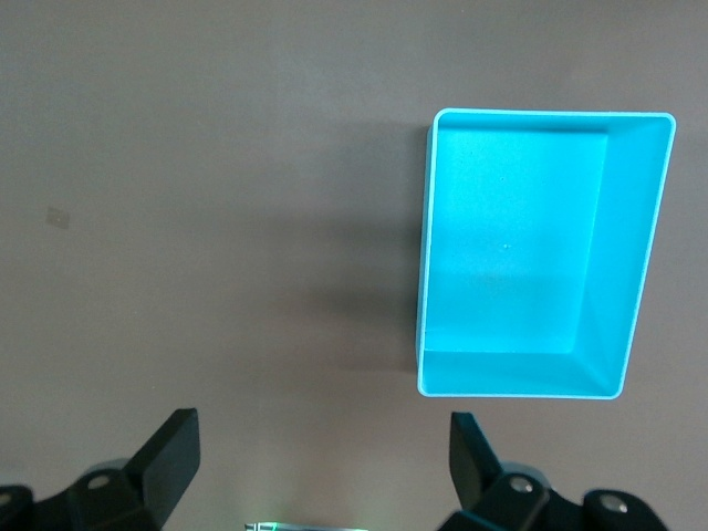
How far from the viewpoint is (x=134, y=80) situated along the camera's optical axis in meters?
0.52

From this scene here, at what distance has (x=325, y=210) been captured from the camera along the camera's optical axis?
552mm

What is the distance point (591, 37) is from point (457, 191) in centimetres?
23.4

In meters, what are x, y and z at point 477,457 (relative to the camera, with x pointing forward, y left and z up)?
(0.118, -0.033, -0.053)

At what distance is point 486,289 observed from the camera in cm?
57.0

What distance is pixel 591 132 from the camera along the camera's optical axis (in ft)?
1.69

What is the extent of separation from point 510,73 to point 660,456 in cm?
59.4

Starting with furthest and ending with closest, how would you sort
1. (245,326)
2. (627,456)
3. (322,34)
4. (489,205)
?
(627,456) → (245,326) → (489,205) → (322,34)

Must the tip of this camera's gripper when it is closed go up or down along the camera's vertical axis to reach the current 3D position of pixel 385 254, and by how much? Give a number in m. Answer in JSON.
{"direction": "up", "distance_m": 0.076}

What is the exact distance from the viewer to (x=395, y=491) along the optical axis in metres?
0.65

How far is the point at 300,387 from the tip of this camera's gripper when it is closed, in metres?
0.47

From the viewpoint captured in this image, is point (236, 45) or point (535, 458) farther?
point (535, 458)

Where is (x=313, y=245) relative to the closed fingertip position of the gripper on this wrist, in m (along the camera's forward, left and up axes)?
(0.399, 0.046, 0.089)

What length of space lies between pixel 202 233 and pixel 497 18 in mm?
446

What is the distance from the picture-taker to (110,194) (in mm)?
550

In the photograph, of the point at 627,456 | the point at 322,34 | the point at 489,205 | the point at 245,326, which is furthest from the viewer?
the point at 627,456

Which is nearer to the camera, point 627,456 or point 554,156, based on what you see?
point 554,156

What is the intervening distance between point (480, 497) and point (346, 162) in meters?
0.47

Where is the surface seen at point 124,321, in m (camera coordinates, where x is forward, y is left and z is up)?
(0.593, 0.324, -0.076)

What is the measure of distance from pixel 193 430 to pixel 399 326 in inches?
18.13

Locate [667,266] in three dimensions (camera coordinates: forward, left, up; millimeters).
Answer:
(563, -413, 2)

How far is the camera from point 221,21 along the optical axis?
50.0 cm

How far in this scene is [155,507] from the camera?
11.9cm

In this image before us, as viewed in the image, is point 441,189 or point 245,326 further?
point 245,326

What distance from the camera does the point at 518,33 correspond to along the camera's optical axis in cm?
49.8

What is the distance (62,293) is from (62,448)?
0.25 meters

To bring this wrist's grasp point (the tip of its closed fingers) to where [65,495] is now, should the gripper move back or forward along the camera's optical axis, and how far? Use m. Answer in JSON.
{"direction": "back", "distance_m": 0.059}
